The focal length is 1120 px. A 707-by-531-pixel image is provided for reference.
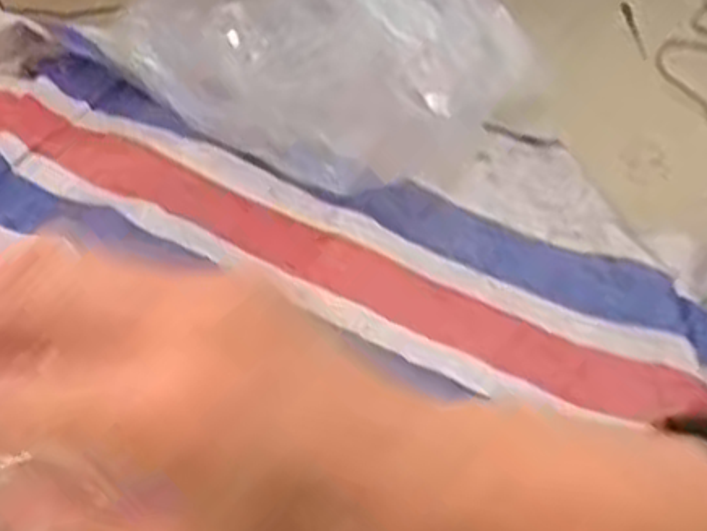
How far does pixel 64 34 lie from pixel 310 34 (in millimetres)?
350

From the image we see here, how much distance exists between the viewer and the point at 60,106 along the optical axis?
1.409 m

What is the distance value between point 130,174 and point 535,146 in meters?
0.502

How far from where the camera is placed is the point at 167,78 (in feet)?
4.425

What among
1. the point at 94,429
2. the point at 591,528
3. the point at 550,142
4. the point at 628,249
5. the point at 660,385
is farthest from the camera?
the point at 550,142

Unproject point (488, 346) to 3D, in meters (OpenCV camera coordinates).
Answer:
(0.142, 0.087, 1.214)

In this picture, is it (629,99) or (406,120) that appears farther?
(629,99)

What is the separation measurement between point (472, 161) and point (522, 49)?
14.5 cm

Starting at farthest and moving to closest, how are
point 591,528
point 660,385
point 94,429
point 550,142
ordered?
point 550,142, point 660,385, point 591,528, point 94,429

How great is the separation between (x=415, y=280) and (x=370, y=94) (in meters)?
0.207

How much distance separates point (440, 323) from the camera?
1.221 metres

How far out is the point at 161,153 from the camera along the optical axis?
1345 millimetres

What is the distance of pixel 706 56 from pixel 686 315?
0.520 meters

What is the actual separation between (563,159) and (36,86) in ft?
2.184

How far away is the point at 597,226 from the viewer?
1.311m

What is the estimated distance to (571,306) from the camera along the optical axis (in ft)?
3.980

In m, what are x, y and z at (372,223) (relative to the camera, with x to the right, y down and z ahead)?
(0.020, -0.047, 1.261)

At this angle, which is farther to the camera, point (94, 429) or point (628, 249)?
point (628, 249)

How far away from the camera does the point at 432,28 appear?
4.131 ft

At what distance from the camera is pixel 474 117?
54.57 inches

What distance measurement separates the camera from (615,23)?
1.583 meters

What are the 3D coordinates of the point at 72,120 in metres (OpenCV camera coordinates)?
(-0.356, -0.184, 1.399)

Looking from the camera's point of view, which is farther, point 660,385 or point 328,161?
point 328,161
